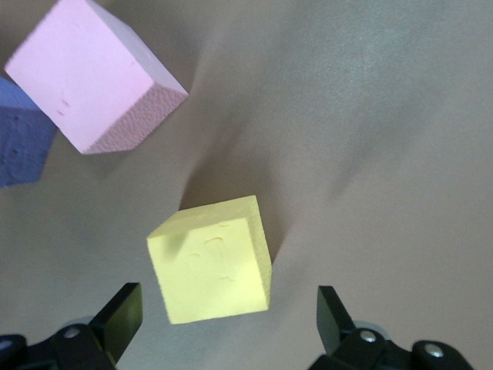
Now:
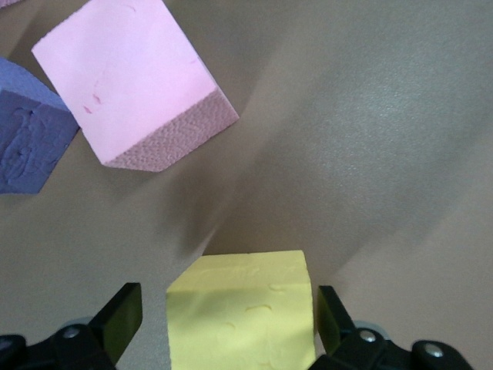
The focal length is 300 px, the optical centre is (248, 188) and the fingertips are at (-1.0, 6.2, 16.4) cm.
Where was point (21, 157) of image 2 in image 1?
[18, 154]
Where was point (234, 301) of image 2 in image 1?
[196, 238]
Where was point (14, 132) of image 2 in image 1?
[7, 136]
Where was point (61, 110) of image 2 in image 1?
[40, 112]
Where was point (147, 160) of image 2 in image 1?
[117, 143]
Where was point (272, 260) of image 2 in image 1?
[228, 206]
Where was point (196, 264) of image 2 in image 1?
[172, 217]
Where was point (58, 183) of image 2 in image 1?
[53, 169]
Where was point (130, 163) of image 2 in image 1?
[104, 148]
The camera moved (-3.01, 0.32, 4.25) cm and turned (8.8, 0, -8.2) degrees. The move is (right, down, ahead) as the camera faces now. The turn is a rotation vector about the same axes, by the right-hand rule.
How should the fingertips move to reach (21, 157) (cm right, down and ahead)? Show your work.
In image 1: (18, 154)
Lens distortion: small
Corrected for the turn = (18, 154) rotated by (-8.8, 0, 8.2) degrees = (25, 168)
Shift in y = 168 − 157 = 11 px
Pixels from centre = 168 − 188 = -20 px
Depth = (focal length × move down − pixels from centre × move ahead) ÷ shift = (300 × 0.32 − (-20) × 4.25) ÷ 11 = (96 − (-85)) ÷ 11 = 181 ÷ 11 = 16.5 cm
Right of the camera ≈ -12.7 cm
Down from the camera ≈ -1.7 cm
From the fingertips = (right, down, depth) − fingertips = (-12.7, -1.7, 16.5) − (-1.0, 6.2, 16.4) = (-11.7, -7.9, 0.1) cm
Would the fingertips close on that exact spot? no
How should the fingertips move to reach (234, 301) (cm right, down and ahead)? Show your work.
In image 1: (196, 238)
Lens distortion: small
Corrected for the turn = (196, 238) rotated by (-8.8, 0, 8.2) degrees = (184, 278)
Shift in x = 184 − 234 = -50 px
Pixels from centre = 184 − 248 = -64 px
Depth = (focal length × move right − pixels from centre × move ahead) ÷ shift = (300 × (-3.01) − (-64) × 4.25) ÷ (-50) = (-903 − (-272)) ÷ (-50) = -631 ÷ (-50) = 12.6 cm
Right of the camera = (x − centre x) × depth ÷ focal length = (234 − 248) × 12.6 ÷ 300 = -0.6 cm
Down from the camera = (y − centre y) × depth ÷ focal length = (301 − 188) × 12.6 ÷ 300 = 4.7 cm
From the fingertips = (right, down, depth) − fingertips = (-0.6, 4.7, 12.6) − (-1.0, 6.2, 16.4) = (0.4, -1.5, -3.8) cm
Would the fingertips close on that exact spot? maybe
